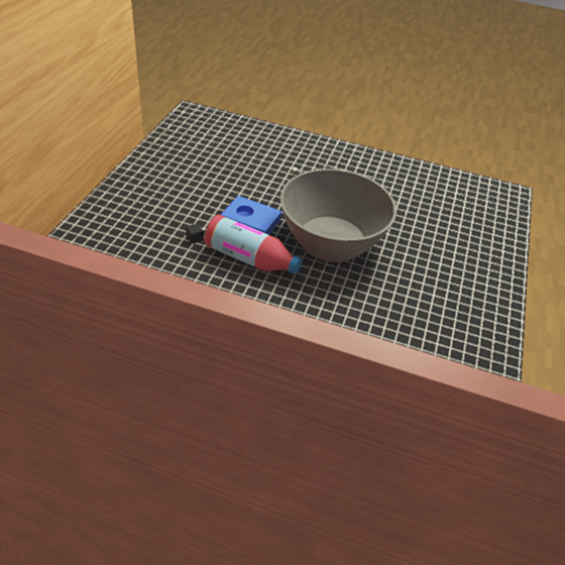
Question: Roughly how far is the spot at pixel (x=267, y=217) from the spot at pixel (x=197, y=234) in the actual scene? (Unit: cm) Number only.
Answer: 15

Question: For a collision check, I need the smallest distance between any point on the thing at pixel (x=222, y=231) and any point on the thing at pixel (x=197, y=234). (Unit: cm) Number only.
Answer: 2

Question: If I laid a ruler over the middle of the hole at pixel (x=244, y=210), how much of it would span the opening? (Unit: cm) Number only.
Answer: 4

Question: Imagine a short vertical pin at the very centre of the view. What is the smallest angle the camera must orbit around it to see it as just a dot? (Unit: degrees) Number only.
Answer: 45

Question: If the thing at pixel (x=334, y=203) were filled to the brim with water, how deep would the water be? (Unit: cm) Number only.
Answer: 9

